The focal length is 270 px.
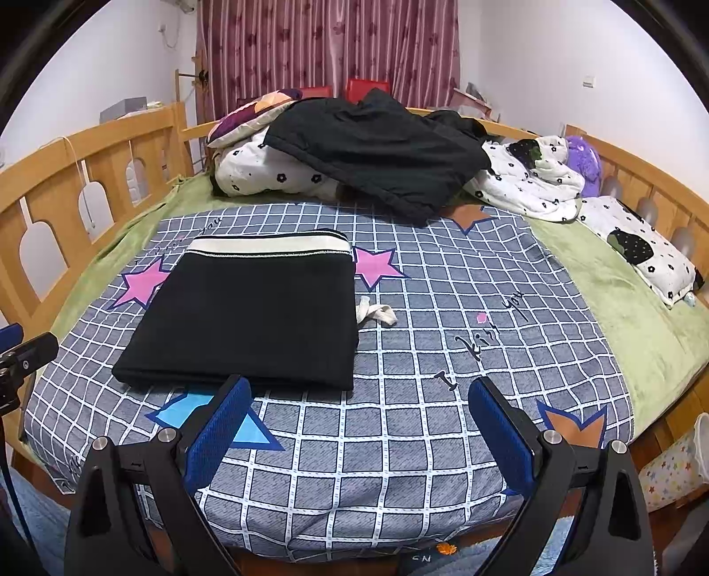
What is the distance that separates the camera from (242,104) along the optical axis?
1.71m

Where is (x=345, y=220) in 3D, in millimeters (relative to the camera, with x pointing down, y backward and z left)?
(-182, -593, 31)

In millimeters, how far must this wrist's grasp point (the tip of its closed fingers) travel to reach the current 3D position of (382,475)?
146

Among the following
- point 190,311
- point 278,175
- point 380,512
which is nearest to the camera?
point 380,512

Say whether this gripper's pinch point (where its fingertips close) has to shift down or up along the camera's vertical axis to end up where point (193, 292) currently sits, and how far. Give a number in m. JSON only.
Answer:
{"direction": "up", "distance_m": 0.050}

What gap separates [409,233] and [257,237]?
31.0 centimetres

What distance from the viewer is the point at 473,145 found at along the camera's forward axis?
1.958 ft

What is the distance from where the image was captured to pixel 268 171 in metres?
0.63

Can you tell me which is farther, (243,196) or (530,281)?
(243,196)

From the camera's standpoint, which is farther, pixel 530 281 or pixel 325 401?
pixel 530 281

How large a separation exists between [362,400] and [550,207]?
0.93 meters

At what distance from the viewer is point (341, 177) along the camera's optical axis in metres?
0.57

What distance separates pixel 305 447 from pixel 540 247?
1.912ft

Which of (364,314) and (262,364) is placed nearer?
(262,364)

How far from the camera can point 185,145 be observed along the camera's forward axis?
881mm

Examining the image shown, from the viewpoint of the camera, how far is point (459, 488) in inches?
7.91

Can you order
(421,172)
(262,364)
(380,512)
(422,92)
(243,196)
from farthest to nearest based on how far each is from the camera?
(422,92) → (243,196) → (421,172) → (262,364) → (380,512)

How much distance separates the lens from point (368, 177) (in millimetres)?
563

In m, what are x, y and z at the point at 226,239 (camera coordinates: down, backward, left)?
(-0.104, -0.412, 0.222)

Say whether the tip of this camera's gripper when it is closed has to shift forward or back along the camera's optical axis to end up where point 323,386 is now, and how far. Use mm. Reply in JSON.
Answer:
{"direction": "forward", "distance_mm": 139}

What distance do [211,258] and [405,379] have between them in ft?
1.13

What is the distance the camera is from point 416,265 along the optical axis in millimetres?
473

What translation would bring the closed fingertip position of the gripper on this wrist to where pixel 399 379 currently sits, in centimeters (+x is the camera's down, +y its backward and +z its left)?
(5.1, -16.9, -4.5)

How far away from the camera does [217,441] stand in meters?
0.07

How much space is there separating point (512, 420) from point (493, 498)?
0.21 meters

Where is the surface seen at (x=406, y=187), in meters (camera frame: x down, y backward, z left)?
(-0.251, -0.556, -0.103)

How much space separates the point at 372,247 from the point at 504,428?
462 millimetres
